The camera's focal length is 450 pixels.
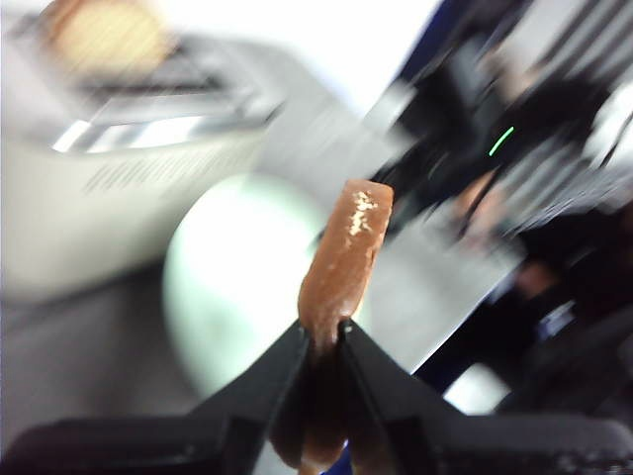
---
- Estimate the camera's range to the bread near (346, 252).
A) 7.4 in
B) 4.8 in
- B)
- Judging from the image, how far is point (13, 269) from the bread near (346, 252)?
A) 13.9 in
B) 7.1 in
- A)
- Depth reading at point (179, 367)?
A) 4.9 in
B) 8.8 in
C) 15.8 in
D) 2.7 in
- C)
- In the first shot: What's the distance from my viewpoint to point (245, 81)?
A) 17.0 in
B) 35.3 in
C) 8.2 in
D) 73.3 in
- A)
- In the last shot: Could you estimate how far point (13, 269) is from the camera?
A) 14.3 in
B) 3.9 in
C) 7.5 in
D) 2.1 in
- A)
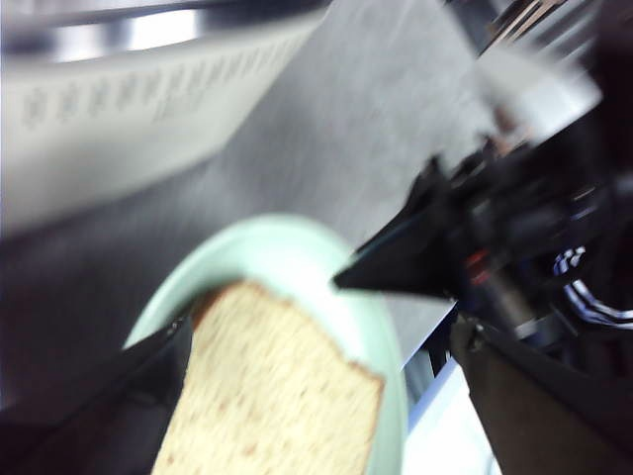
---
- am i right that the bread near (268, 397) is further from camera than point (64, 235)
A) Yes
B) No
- B)
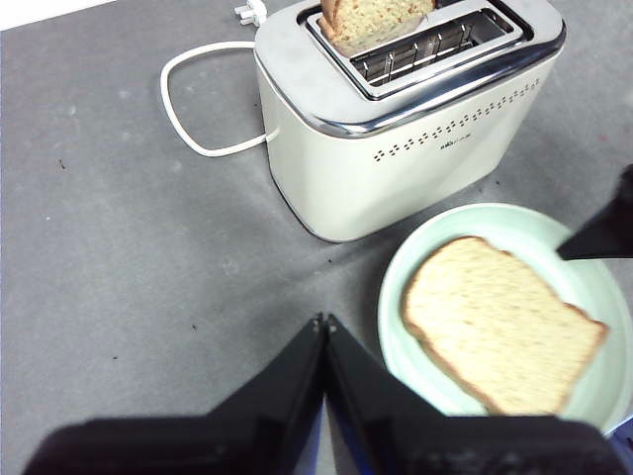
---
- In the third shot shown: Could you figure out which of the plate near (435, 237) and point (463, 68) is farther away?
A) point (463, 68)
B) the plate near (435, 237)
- B)
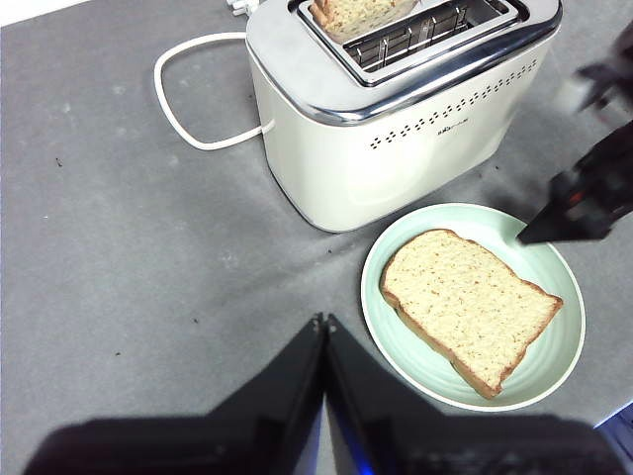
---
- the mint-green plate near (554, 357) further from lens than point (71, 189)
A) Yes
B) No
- B)
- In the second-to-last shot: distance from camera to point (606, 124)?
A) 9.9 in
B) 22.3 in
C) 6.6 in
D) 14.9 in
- B)
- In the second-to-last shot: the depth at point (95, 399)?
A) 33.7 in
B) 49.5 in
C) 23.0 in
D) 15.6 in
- D)
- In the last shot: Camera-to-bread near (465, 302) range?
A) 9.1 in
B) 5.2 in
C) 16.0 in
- C)
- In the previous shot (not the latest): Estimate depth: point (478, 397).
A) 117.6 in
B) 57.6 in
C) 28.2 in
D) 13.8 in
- D)
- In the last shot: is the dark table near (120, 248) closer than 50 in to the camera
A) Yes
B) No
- A)
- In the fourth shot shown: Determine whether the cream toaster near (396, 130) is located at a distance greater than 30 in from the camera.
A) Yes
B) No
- B)
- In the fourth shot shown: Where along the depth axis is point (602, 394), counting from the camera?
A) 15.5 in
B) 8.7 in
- A)
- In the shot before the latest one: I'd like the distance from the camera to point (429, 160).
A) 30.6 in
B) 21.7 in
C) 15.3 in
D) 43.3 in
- C)
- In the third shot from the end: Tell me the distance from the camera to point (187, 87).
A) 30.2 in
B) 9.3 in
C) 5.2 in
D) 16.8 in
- B)
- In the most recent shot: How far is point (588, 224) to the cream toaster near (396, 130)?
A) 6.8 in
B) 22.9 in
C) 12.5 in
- A)
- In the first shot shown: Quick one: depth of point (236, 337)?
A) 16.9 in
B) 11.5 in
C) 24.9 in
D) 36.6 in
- A)
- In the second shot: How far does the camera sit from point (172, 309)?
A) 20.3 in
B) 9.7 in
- B)
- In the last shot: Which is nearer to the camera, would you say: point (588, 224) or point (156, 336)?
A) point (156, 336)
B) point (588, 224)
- B)
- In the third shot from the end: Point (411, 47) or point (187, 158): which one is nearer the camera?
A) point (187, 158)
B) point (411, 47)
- A)
